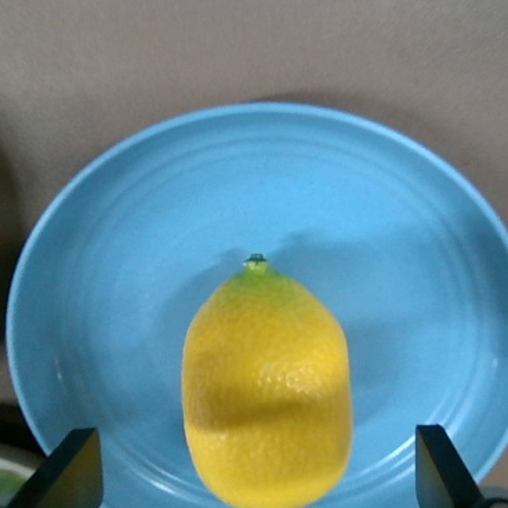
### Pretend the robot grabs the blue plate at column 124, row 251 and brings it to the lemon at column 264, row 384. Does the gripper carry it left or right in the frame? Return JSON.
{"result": "right"}

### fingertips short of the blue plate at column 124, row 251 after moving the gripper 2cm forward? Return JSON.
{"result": true}

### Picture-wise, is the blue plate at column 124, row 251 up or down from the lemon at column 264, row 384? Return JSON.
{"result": "up"}

